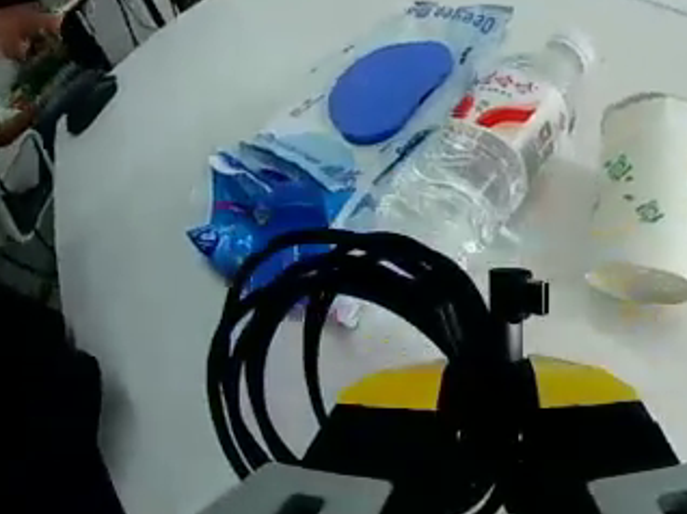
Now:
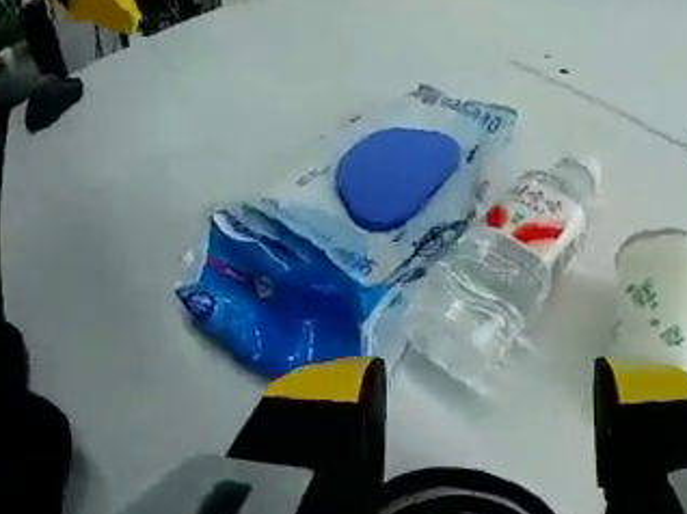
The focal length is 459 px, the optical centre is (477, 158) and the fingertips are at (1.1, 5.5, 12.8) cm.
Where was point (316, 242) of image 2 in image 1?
[305, 164]
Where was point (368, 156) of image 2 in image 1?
[359, 77]
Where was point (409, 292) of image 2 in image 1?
[378, 194]
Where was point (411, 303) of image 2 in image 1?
[379, 204]
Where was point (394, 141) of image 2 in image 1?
[386, 58]
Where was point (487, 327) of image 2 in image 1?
[455, 220]
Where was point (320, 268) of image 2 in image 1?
[306, 187]
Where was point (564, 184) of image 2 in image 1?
[547, 66]
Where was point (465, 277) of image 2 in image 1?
[429, 173]
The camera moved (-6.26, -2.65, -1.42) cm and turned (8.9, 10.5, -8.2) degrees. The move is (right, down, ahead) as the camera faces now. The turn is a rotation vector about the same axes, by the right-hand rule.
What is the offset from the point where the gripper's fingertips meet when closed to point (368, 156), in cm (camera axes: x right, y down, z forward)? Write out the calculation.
Match in image 1: (359, 77)
Lens distortion: small
Corrected for the turn = (359, 77) rotated by (-8.9, -10.5, 8.2) degrees = (276, 123)
Shift in x = 276 − 368 = -92 px
Pixels from centre = 276 − 477 = -201 px
Depth = (focal length × move right − pixels from centre × move ahead) ÷ shift = (459 × (-6.26) − (-201) × (-1.42)) ÷ (-92) = (-2873.34 − 285.42) ÷ (-92) = -3158.76 ÷ (-92) = 34.3 cm
Right of the camera ≈ -8.4 cm
Down from the camera ≈ -0.2 cm
From the fingertips = (right, down, depth) − fingertips = (-8.4, -0.2, 34.3) − (1.1, 5.5, 12.8) = (-9.5, -5.7, 21.5) cm
Would the fingertips close on that exact spot? no
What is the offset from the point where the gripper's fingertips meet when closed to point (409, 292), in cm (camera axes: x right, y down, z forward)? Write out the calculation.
Match in image 1: (378, 194)
Lens distortion: small
Corrected for the turn = (378, 194) rotated by (-8.9, -10.5, 8.2) degrees = (272, 249)
Shift in x = 272 − 409 = -137 px
Pixels from centre = 272 − 477 = -205 px
Depth = (focal length × move right − pixels from centre × move ahead) ÷ shift = (459 × (-6.26) − (-205) × (-1.42)) ÷ (-137) = (-2873.34 − 291.1) ÷ (-137) = -3164.44 ÷ (-137) = 23.1 cm
Right of the camera ≈ -3.6 cm
Down from the camera ≈ 7.0 cm
From the fingertips = (right, down, depth) − fingertips = (-3.6, 7.0, 23.1) − (1.1, 5.5, 12.8) = (-4.7, 1.5, 10.3) cm
Would the fingertips close on that exact spot? no
